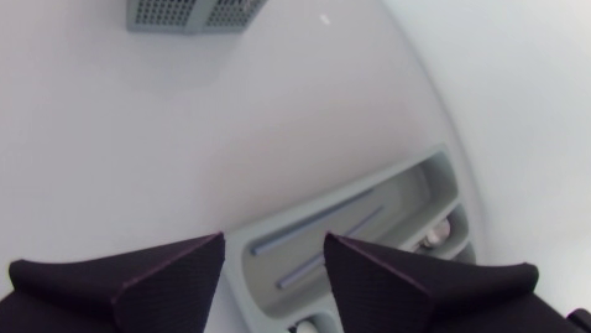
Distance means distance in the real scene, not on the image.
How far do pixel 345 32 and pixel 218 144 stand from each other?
0.313m

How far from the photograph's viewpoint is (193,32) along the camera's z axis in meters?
0.271

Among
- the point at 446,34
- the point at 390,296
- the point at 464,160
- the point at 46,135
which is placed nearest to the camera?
the point at 390,296

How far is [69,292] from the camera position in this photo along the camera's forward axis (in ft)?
0.130

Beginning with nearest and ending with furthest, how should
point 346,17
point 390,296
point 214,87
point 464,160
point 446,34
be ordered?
point 390,296
point 214,87
point 346,17
point 446,34
point 464,160

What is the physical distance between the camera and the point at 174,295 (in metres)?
0.072

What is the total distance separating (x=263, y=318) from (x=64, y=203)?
18.2 centimetres

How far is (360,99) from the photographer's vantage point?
0.392m

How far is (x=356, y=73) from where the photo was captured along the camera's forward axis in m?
0.408

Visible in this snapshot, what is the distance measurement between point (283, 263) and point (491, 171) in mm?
555

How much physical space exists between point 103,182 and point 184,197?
0.233 feet

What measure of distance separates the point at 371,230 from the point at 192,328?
27.5 centimetres

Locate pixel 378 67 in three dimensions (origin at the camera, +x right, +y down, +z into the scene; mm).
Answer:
(146, -171, 453)

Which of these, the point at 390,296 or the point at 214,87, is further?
the point at 214,87

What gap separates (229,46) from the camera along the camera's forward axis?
29.3 cm

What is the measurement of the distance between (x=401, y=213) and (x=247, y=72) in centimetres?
27.1

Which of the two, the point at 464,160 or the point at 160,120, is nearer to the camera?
the point at 160,120

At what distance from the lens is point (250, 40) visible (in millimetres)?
313

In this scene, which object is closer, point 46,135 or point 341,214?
point 46,135

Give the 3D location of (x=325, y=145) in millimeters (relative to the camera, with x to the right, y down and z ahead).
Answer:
(35, -24, 326)

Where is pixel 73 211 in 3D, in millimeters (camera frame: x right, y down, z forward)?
(-171, 35, 166)

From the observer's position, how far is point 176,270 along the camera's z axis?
0.241 ft

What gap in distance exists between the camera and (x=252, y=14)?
0.944 ft
